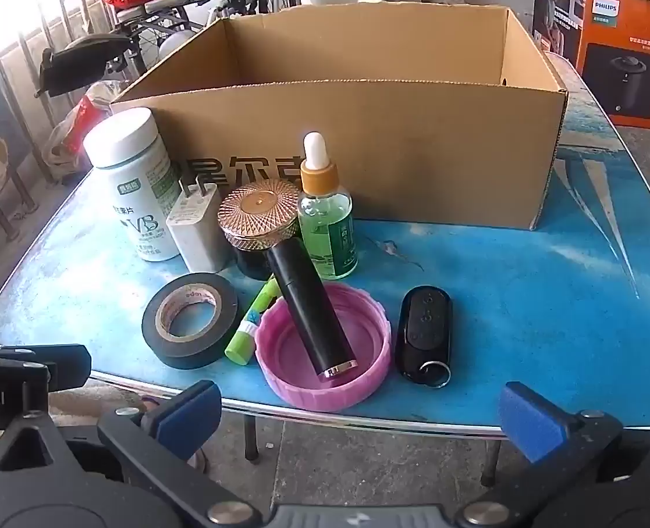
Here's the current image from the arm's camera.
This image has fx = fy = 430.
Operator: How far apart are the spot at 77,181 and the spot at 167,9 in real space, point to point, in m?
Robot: 0.707 m
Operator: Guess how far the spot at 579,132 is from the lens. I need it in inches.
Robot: 15.9 in
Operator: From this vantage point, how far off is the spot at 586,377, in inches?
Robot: 8.7 in
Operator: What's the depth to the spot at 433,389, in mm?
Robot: 234 mm
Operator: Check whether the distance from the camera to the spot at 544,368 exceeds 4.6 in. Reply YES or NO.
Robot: YES
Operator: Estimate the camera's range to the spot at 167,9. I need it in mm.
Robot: 1245 mm
